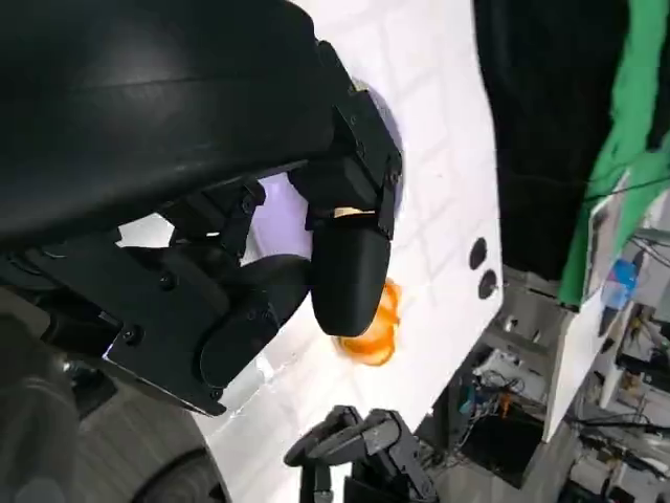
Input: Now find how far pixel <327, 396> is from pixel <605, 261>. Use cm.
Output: Straight line: 85.4 centimeters.
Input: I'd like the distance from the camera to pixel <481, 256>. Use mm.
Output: I'd say 709 millimeters.
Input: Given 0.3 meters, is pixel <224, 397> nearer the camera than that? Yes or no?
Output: No.
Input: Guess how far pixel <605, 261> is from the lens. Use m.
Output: 1.003 meters.
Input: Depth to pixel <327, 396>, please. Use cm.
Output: Estimated at 49.1 centimeters.
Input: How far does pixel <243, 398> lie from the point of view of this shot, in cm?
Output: It's 39.3 centimeters away.
